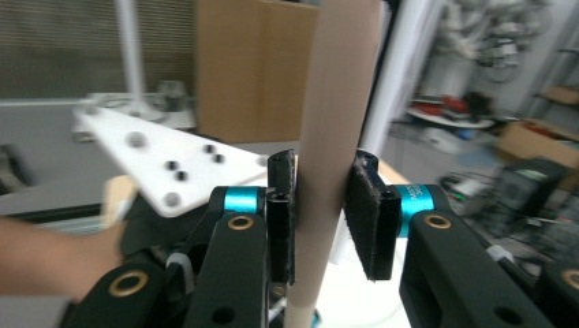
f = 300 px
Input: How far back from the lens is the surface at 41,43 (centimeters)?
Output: 182.2 centimeters
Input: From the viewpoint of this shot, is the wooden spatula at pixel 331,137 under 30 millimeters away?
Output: no
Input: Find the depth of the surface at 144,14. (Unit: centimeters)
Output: 198.7 centimeters
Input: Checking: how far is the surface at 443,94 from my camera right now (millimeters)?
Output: 2840 millimeters
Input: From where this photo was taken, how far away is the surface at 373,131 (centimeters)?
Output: 30.3 centimeters
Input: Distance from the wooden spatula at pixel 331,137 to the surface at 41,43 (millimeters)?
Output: 2438 millimeters
